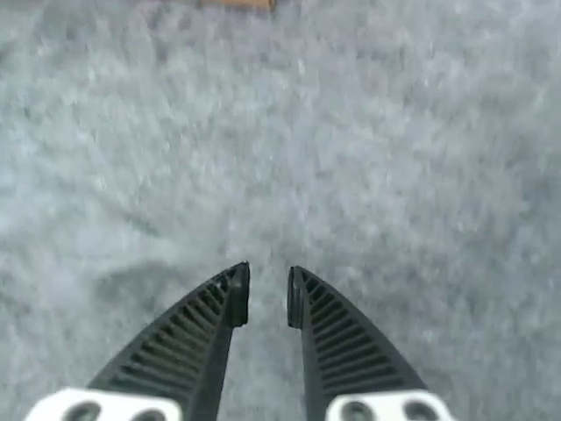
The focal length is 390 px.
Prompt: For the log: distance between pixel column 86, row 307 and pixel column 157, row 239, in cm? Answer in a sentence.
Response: From pixel column 86, row 307 to pixel column 157, row 239 it is 3.8 centimeters.

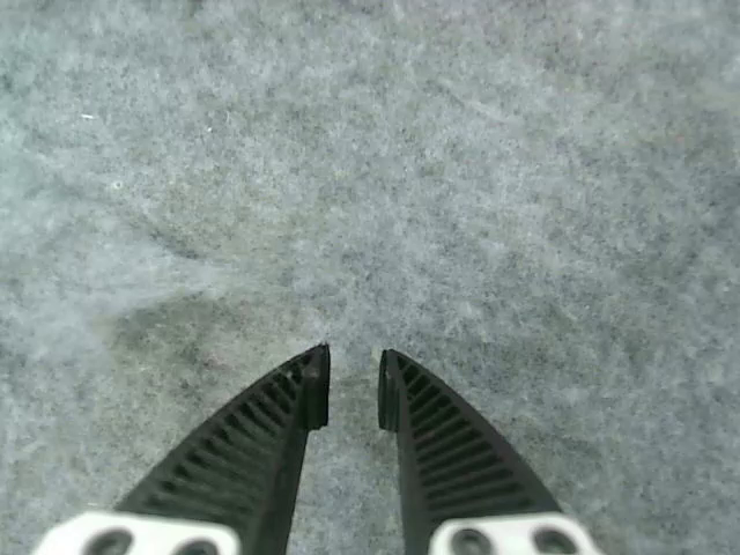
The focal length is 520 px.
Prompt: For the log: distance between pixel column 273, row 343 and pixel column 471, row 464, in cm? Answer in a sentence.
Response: From pixel column 273, row 343 to pixel column 471, row 464 it is 7.1 centimeters.

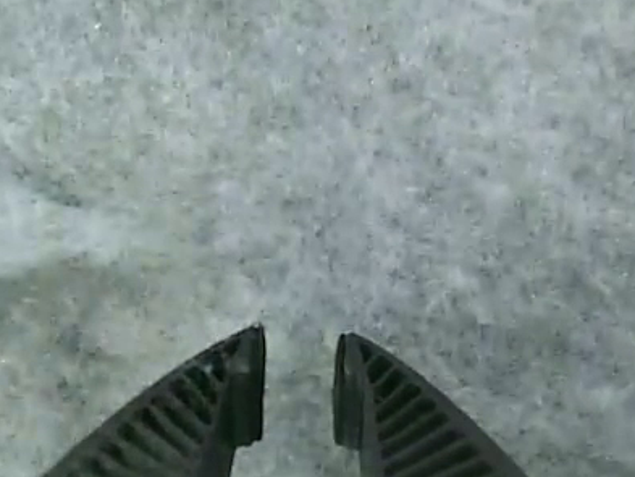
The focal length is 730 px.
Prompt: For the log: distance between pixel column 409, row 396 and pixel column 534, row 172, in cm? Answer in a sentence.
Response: From pixel column 409, row 396 to pixel column 534, row 172 it is 5.6 centimeters.

